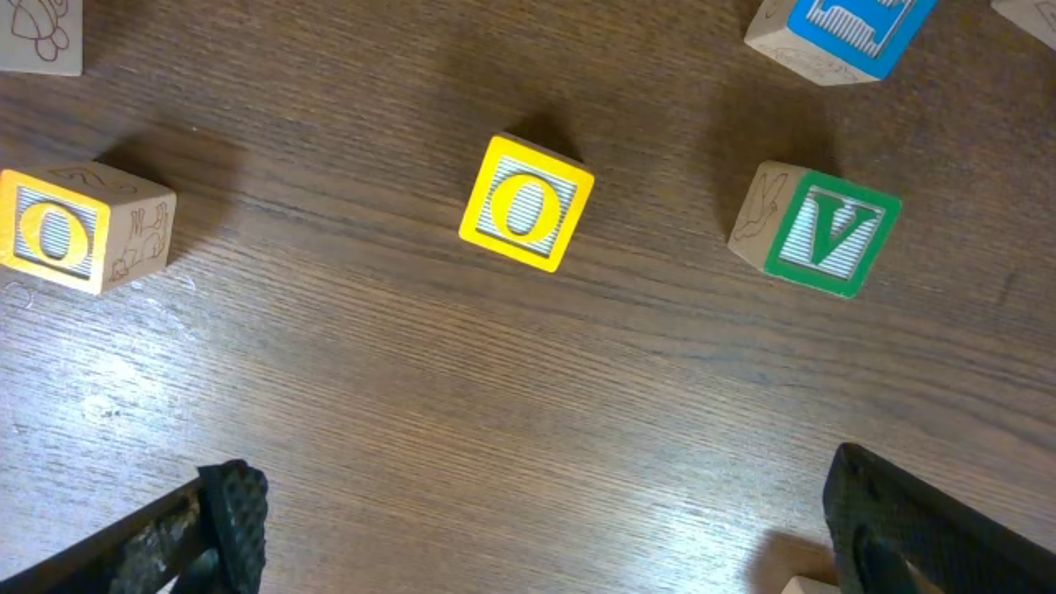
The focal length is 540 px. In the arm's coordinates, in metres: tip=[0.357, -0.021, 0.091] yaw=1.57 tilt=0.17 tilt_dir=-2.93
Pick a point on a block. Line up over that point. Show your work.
Block: at (86, 215)
Going straight down, the gripper lands at: (536, 311)
Gap right in the picture ~ -0.129 m
Gap up in the picture ~ 0.038 m
Picture right, in the arm's axes = (cos(yaw), sin(yaw)) = (cos(1.57), sin(1.57)) = (0.001, 1.000)
Picture up, in the arm's axes = (-sin(yaw), cos(yaw)) = (-1.000, 0.001)
Move = gap right * picture right + gap up * picture up = -0.129 * (0.001, 1.000) + 0.038 * (-1.000, 0.001) = (-0.038, -0.129) m
Goal = tip + move = (0.357, -0.021) + (-0.038, -0.129) = (0.319, -0.150) m
Length of the move = sqrt((-0.038)**2 + (-0.129)**2) = 0.134 m
Already lined up (within 0.02 m)? 0.134 >= 0.02, so no
